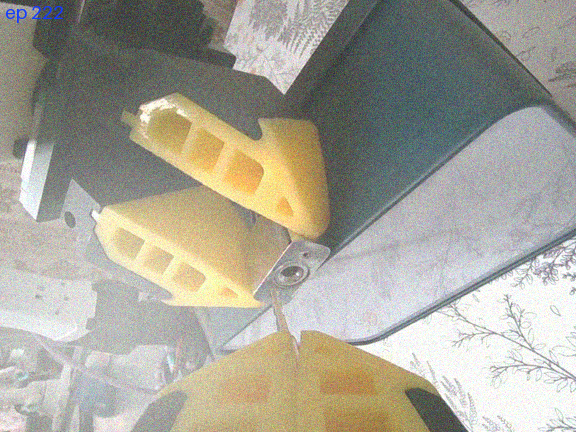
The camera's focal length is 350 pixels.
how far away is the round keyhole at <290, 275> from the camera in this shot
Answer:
It's roughly 11.4 cm from the lens.
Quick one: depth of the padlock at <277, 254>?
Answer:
That's 10.9 cm.
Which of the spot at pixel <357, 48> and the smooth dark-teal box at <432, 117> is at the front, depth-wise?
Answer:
the smooth dark-teal box at <432, 117>
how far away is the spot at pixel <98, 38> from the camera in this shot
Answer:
9.5 cm from the camera.
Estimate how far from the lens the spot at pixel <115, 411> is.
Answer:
76.7 cm, roughly.
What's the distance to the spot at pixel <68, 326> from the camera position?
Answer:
That's 40.5 cm.
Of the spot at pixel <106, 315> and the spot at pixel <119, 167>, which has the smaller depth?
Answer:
The spot at pixel <119, 167> is nearer the lens.
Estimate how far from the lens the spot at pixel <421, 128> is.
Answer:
About 9.6 cm from the camera.
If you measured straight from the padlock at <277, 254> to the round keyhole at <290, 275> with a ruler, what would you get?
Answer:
0.9 cm or so.
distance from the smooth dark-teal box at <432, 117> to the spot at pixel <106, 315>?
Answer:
Looks like 46.8 cm.
